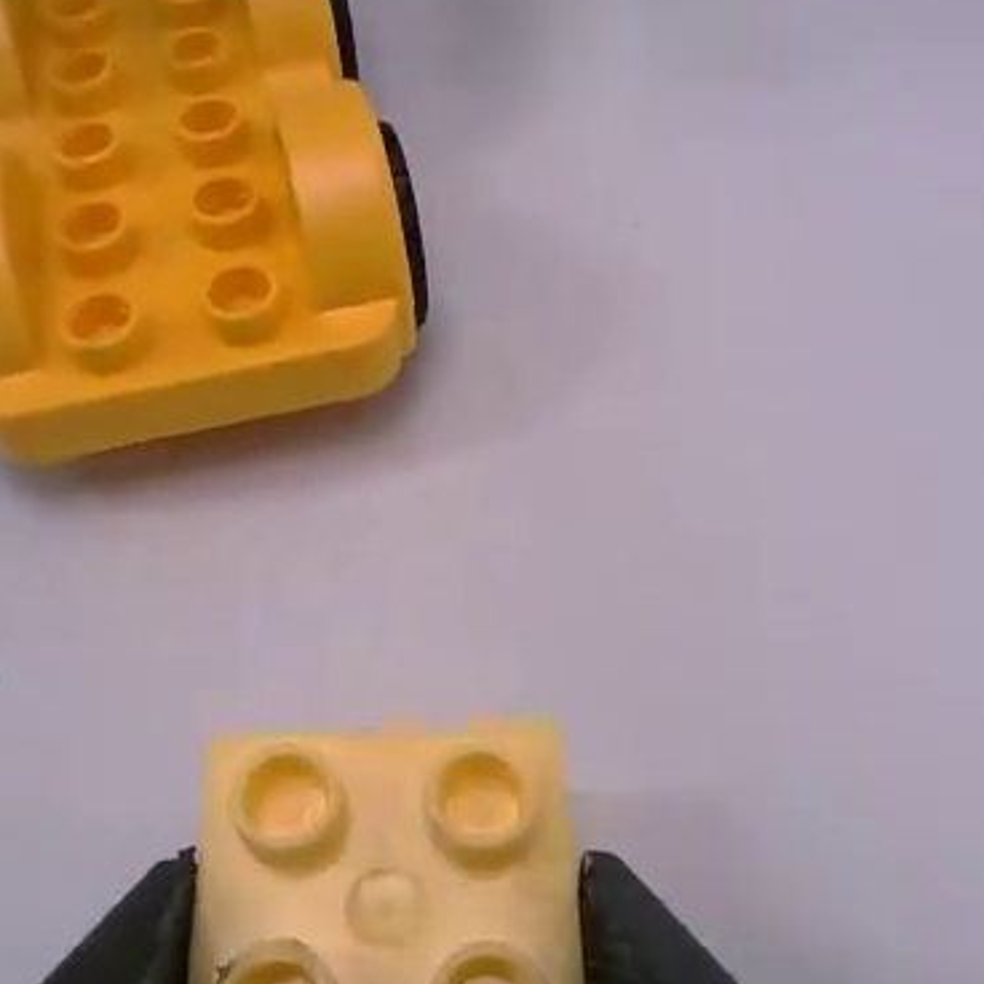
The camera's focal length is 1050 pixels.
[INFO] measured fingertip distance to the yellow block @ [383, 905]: 1.0 centimetres
